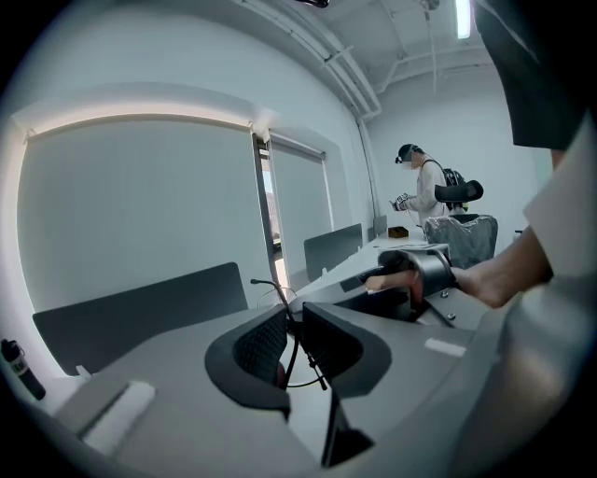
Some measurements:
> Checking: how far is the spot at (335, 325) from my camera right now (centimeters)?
Roughly 7.1 centimeters from the viewpoint.
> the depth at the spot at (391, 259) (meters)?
Maybe 0.124 meters.
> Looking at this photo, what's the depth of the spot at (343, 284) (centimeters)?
It's about 12.0 centimeters away.
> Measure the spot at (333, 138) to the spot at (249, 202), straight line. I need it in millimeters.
That's roughly 1020 millimeters.
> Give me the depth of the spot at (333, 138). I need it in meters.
Depth: 1.127 meters.
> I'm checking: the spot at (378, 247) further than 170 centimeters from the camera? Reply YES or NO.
NO
